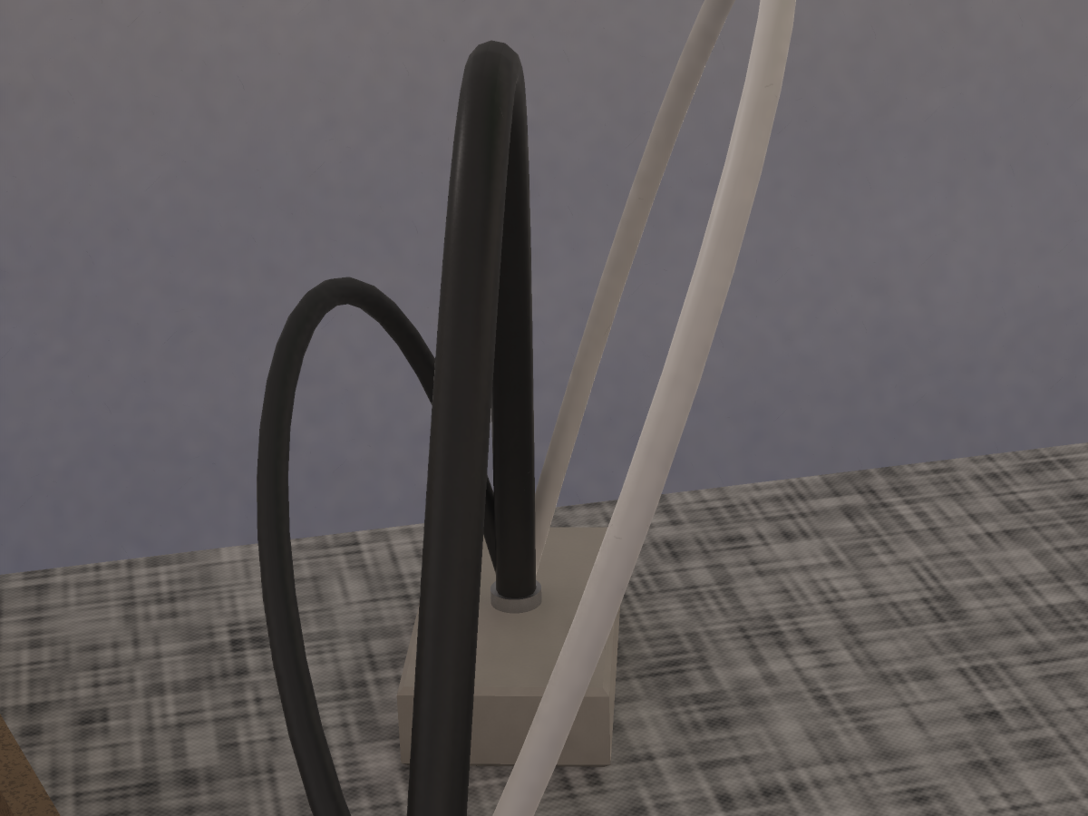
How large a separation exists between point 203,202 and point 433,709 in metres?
0.627

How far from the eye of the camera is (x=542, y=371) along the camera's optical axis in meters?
1.108

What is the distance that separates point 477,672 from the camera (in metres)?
0.657

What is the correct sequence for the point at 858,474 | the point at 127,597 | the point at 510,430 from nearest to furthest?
the point at 510,430, the point at 127,597, the point at 858,474

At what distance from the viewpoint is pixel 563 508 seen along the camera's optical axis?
0.831 m

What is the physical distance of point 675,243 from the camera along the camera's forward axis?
3.599ft

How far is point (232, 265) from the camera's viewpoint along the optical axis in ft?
3.444

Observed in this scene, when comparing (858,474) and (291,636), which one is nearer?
(291,636)

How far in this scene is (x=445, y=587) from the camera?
0.448 metres

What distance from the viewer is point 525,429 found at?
654 mm

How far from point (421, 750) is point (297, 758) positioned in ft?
0.114

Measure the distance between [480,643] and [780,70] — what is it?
0.920ft

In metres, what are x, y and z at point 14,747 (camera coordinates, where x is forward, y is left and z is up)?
(0.535, 0.135, -0.086)

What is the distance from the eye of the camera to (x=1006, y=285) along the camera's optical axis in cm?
114.8

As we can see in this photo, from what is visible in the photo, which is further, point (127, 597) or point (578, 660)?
point (127, 597)

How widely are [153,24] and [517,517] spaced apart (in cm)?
42.8

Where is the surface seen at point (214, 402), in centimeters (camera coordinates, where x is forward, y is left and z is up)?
(107.5, 16.8, 0.3)

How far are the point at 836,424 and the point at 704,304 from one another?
0.746 metres

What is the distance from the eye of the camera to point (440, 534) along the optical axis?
1.475ft

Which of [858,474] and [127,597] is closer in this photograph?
[127,597]

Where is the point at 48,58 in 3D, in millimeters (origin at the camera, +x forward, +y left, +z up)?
(993, 234, 165)

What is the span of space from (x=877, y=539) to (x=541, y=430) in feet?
1.147

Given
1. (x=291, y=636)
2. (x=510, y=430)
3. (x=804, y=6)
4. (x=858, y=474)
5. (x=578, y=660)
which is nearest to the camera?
(x=578, y=660)
